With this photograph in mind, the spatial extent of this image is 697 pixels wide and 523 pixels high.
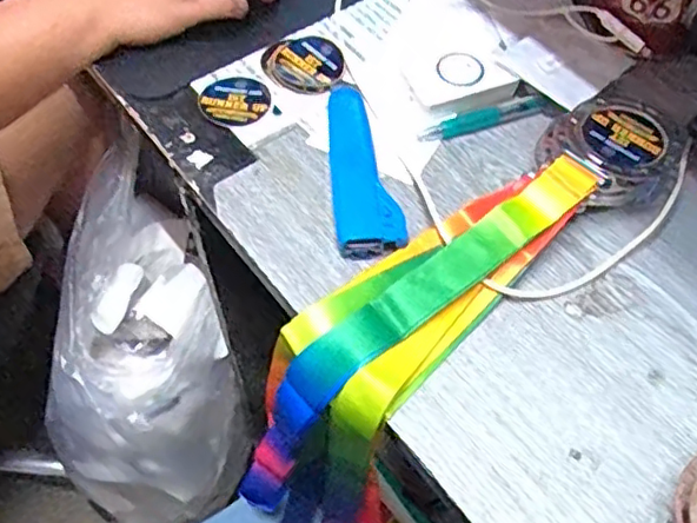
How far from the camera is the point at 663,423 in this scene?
1.152 ft

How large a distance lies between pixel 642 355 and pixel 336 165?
0.20 m

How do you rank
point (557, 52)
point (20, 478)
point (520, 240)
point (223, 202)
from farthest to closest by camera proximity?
point (20, 478) > point (557, 52) > point (223, 202) > point (520, 240)

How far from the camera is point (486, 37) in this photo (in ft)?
1.63

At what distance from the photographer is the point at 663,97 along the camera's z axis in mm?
461

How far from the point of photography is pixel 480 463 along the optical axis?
0.34 m

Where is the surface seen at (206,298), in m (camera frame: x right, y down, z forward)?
(-0.127, 0.033, 0.631)

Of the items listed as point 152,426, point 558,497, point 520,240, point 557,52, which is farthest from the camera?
point 152,426

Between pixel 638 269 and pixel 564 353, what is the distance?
0.242 feet

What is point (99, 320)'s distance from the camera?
67.9cm

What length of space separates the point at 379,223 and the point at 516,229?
7.5cm

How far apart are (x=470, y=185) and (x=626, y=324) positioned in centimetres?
12.4

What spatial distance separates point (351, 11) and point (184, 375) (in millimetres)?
345

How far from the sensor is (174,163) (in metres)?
0.45

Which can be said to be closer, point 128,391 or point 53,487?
point 128,391

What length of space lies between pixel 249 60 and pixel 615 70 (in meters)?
0.26

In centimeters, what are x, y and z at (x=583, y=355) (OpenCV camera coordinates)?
(12.4, 4.9, 37.1)

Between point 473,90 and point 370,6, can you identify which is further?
point 370,6

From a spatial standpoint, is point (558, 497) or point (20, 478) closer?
point (558, 497)

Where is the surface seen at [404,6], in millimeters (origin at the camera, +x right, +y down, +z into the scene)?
(42, -193, 533)

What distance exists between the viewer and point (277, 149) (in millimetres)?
451

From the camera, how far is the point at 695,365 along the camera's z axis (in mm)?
366

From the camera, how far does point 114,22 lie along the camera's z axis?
1.631ft
